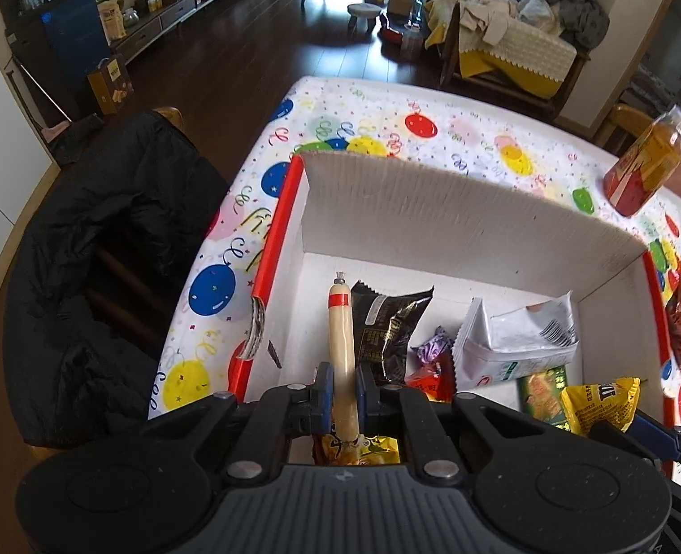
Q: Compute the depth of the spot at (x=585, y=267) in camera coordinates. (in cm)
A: Around 22.4 centimeters.
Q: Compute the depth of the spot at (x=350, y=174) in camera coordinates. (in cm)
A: Around 19.6 centimeters.
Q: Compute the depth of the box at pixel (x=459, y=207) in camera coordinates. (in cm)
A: Around 20.5 centimeters.
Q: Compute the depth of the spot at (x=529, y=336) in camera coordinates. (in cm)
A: Around 23.9 centimeters.
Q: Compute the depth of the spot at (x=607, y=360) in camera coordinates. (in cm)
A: Around 21.2 centimeters.
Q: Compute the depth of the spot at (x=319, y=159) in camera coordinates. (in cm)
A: Around 18.8 centimeters.
